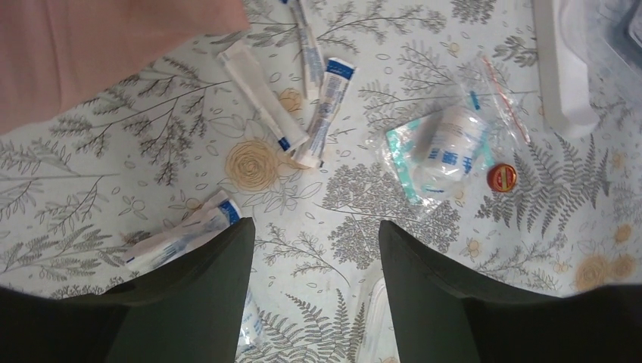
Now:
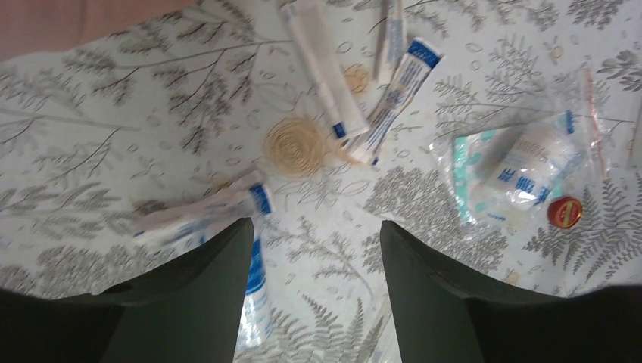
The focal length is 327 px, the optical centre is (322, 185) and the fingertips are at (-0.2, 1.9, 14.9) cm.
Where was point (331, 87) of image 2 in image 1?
[269, 110]
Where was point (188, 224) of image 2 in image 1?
[171, 245]
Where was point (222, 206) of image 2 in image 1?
[198, 224]
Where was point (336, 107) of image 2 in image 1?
[277, 125]
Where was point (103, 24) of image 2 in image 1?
[76, 95]
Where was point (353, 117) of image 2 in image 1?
[293, 131]
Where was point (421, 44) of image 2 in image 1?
[336, 63]
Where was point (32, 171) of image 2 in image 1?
[34, 225]
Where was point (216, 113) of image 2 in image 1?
[180, 148]
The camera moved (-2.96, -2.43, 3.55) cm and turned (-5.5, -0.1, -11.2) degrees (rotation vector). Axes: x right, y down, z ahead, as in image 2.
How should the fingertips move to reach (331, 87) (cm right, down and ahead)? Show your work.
In image 1: (269, 110)
Lens distortion: small
Corrected for the turn = (269, 110) rotated by (5.5, 0.1, 11.2) degrees = (287, 67)
Disparity in x = 287 - 331 = -44 px
Pixels from centre = 287 - 322 = -35 px
Depth = (focal length × move right - pixels from centre × move ahead) / disparity = (327 × (-2.96) - (-35) × 3.55) / (-44) = (-967.92 - (-124.25)) / (-44) = -843.67 / (-44) = 19.2 cm
Right of the camera = (x - centre x) × depth / focal length = (331 - 322) × 19.2 / 327 = 0.5 cm
Down from the camera = (y - centre y) × depth / focal length = (87 - 185) × 19.2 / 327 = -5.8 cm
Offset = (right, down, depth) - fingertips = (0.5, -5.8, 19.2) - (-0.2, 1.9, 14.9) = (0.7, -7.7, 4.3) cm
Would the fingertips close on that exact spot? no
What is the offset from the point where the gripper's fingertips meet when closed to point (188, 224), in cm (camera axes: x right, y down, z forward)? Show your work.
In image 1: (171, 245)
Lens distortion: small
Corrected for the turn = (171, 245) rotated by (5.5, 0.1, 11.2) degrees = (167, 183)
Disparity in y = 183 - 224 = -41 px
Pixels from centre = 183 - 185 = -2 px
Depth = (focal length × move down - pixels from centre × move ahead) / disparity = (327 × (-2.43) - (-2) × 3.55) / (-41) = (-794.61 - (-7.1)) / (-41) = -787.51 / (-41) = 19.2 cm
Right of the camera ≈ -8.0 cm
Down from the camera ≈ 2.4 cm
Offset = (right, down, depth) - fingertips = (-8.0, 2.4, 19.2) - (-0.2, 1.9, 14.9) = (-7.8, 0.5, 4.3) cm
Would the fingertips close on that exact spot? no
